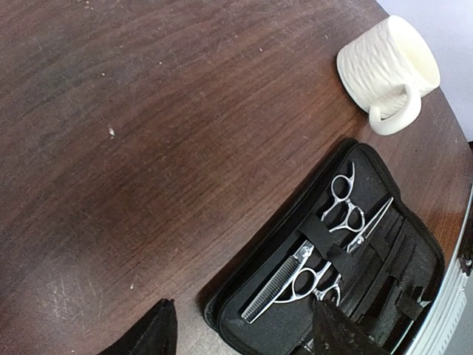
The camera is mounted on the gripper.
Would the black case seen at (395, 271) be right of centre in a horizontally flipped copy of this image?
no
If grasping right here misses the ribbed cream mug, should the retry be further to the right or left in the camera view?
right
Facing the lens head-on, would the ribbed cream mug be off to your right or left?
left
